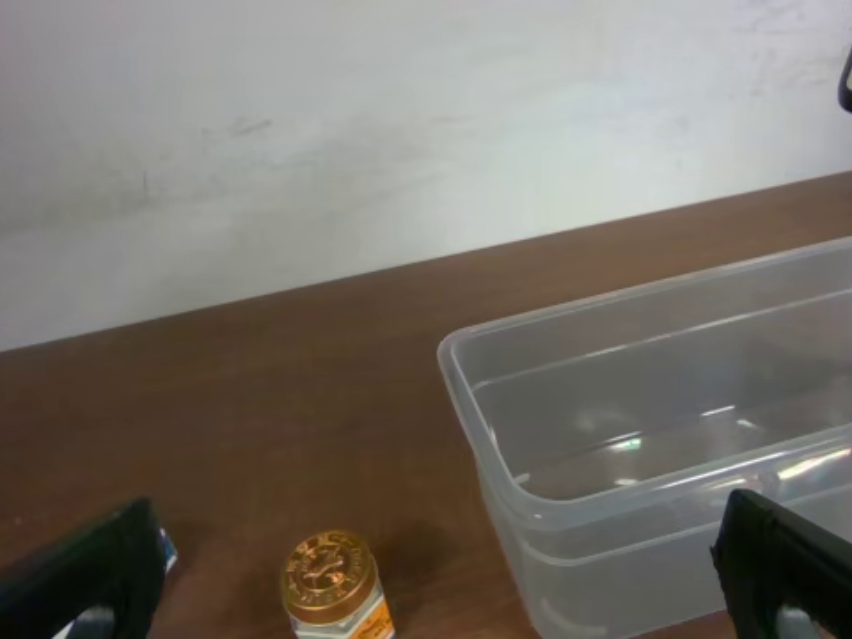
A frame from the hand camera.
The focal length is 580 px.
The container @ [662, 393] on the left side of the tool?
No
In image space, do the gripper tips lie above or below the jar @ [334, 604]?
Above
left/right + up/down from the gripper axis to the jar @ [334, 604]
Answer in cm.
Left 4.3 cm, down 12.8 cm
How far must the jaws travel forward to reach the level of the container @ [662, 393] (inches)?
8.6 in
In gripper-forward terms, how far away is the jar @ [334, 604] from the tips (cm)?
8.4 cm
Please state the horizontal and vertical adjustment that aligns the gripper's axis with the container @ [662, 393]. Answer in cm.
Right 12.9 cm, down 11.7 cm
